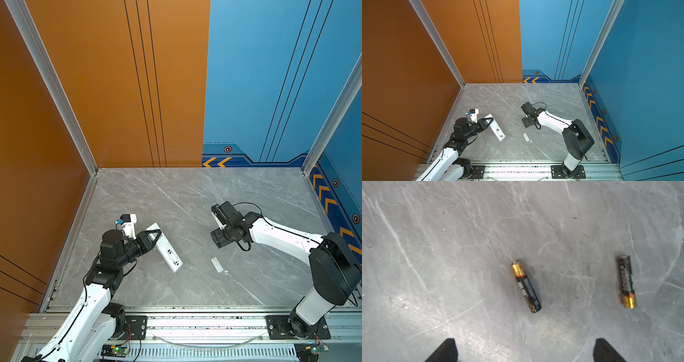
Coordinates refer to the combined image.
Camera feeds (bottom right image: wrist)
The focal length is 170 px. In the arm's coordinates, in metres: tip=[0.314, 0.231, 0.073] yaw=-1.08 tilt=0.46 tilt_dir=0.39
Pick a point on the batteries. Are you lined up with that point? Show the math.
Batteries: pixel (526, 286)
Going straight down, the gripper lands at: (523, 307)
Offset right in the picture ≈ 0.003 m
Offset up in the picture ≈ 0.020 m
Picture right, in the arm's axes = (cos(yaw), sin(yaw)) = (cos(-1.08), sin(-1.08)) = (0.471, -0.882)
Picture up, in the arm's axes = (-sin(yaw), cos(yaw)) = (0.882, 0.471)
Move = offset right · picture right + offset up · picture up = 0.003 · (0.471, -0.882) + 0.020 · (0.882, 0.471) = (0.019, 0.007) m
Goal = tip + move = (0.314, 0.231) + (0.019, 0.007) = (0.333, 0.238) m
Length of the move = √(0.019² + 0.007²) = 0.02025 m
Lined up (within 0.02 m)? 0.02025 ≥ 0.02, so no
